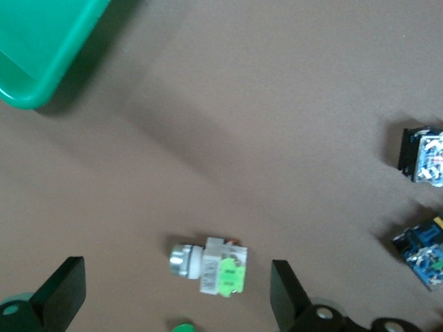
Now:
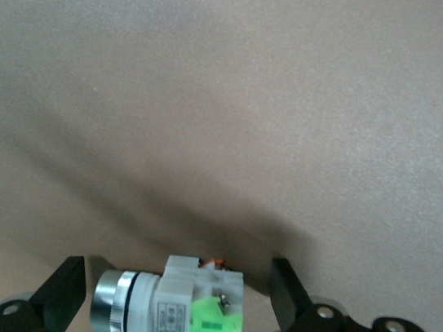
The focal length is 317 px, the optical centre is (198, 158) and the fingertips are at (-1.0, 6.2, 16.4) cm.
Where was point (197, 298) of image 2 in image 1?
[223, 258]
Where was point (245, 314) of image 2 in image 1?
[247, 268]
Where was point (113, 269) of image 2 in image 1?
[180, 243]
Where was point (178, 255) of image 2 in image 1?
[213, 237]
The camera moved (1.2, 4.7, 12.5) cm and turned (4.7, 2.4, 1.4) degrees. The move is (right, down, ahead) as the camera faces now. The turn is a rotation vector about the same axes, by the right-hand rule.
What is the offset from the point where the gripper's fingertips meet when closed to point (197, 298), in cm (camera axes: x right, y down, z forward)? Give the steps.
Same point in image 1: (223, 258)
Lens distortion: small
Corrected for the turn = (223, 258) rotated by (-4.7, -2.4, -1.4) degrees = (213, 287)
Shift in x = 213 - 197 = 16 px
Pixels from centre = 213 - 198 = 15 px
Depth = (focal length × move right - pixels from centre × move ahead) / shift = (317 × 1.2 - 15 × 12.5) / 16 = (380.4 - 187.5) / 16 = 192.9 / 16 = 12.1 cm
Right of the camera = (x - centre x) × depth / focal length = (197 - 198) × 12.1 / 317 = 0.0 cm
Down from the camera = (y - centre y) × depth / focal length = (298 - 158) × 12.1 / 317 = 5.3 cm
Offset = (right, down, depth) - fingertips = (0.0, 5.3, 12.1) - (-1.0, 6.2, 16.4) = (1.0, -0.9, -4.3) cm
Between the fingers? maybe
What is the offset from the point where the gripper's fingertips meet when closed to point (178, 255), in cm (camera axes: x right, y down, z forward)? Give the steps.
Same point in image 1: (213, 237)
Lens distortion: small
Corrected for the turn = (213, 237) rotated by (-4.7, -2.4, -1.4) degrees = (202, 265)
Shift in x = 202 - 178 = 24 px
Pixels from centre = 202 - 198 = 4 px
Depth = (focal length × move right - pixels from centre × move ahead) / shift = (317 × 1.2 - 4 × 12.5) / 24 = (380.4 - 50) / 24 = 330.4 / 24 = 13.8 cm
Right of the camera = (x - centre x) × depth / focal length = (178 - 198) × 13.8 / 317 = -0.9 cm
Down from the camera = (y - centre y) × depth / focal length = (255 - 158) × 13.8 / 317 = 4.2 cm
Offset = (right, down, depth) - fingertips = (-0.9, 4.2, 13.8) - (-1.0, 6.2, 16.4) = (0.1, -2.0, -2.6) cm
Between the fingers? no
